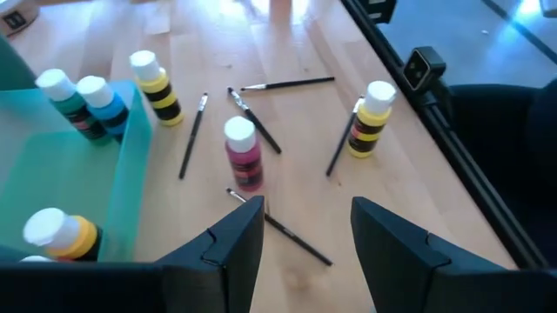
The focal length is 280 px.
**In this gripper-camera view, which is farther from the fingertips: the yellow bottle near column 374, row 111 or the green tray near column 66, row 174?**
green tray

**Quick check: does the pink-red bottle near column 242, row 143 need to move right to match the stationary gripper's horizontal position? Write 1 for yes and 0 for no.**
1

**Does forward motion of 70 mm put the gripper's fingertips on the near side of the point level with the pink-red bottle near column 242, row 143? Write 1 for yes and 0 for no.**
1

